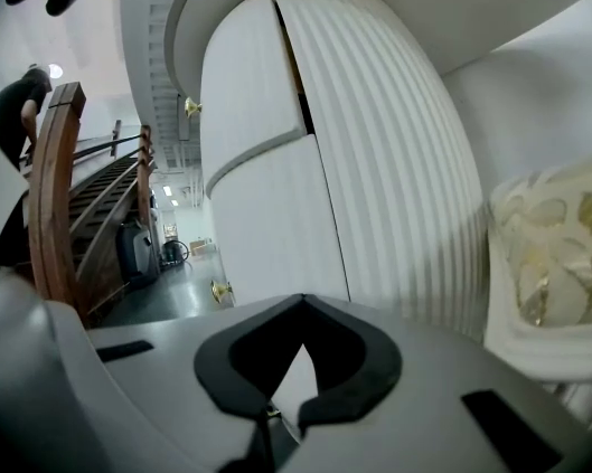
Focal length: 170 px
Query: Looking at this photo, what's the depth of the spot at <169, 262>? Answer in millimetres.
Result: around 2863 mm
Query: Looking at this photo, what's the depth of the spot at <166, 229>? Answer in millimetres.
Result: around 3123 mm
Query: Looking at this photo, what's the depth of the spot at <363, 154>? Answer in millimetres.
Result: around 87 mm
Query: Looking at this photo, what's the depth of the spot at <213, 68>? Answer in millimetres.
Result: around 129 mm
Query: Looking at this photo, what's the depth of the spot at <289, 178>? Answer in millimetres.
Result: around 102 mm
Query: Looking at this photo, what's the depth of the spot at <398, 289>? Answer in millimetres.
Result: around 93 mm
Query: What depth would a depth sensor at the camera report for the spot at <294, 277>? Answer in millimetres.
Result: around 112 mm
